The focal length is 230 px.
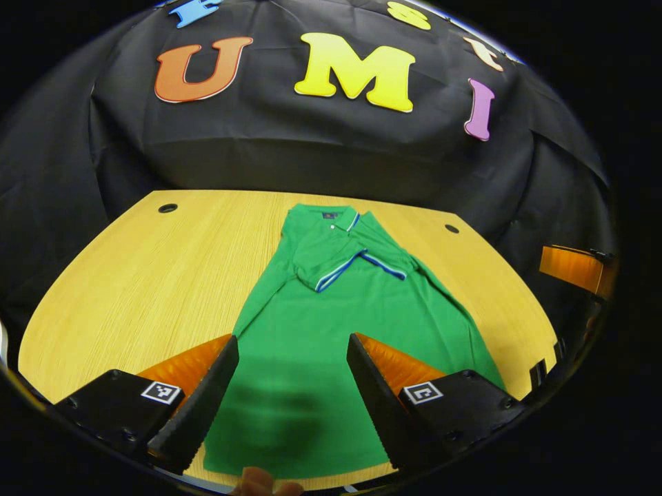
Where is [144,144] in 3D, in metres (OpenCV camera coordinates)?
(-0.540, -0.369, 0.410)

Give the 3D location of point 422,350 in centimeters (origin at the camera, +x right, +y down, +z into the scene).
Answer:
(12.4, 14.6, 24.0)

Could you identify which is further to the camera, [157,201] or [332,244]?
[157,201]

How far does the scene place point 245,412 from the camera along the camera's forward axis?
0.460ft

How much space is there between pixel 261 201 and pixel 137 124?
0.52 meters

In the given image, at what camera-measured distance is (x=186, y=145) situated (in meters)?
0.46

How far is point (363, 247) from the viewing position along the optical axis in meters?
0.39

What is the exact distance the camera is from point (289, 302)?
27.2 cm

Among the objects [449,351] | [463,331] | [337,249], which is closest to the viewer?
[449,351]

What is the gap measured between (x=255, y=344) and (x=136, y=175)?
2.360 feet

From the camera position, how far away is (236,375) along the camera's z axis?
174 millimetres

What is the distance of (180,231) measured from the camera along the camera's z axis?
359mm

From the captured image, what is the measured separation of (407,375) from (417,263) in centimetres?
31.2

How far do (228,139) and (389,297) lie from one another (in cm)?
57.4

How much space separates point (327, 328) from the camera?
0.824 ft

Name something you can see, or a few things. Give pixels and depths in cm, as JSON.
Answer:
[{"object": "worktop", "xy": [133, 288], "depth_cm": 21.9}]

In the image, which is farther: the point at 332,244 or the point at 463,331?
the point at 332,244

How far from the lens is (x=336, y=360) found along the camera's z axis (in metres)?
0.21
